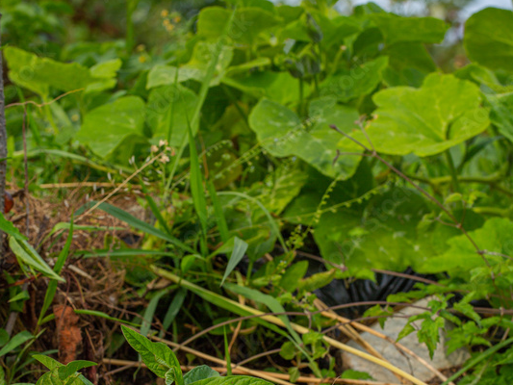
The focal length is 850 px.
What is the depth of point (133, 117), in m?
1.043
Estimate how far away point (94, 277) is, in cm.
86.0
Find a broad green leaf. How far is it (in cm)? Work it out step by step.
Position in the image: (374, 232)
Endpoints: (320, 248), (427, 212)
Size in the image = √((427 - 320)² + (248 - 212)²) = 113 px
Physical size ≈ 13.1 cm
Distance from the camera = focal length · physical size / size in the image = 850 · 13.1 / 113 = 98.5 cm
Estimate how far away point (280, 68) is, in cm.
110.1
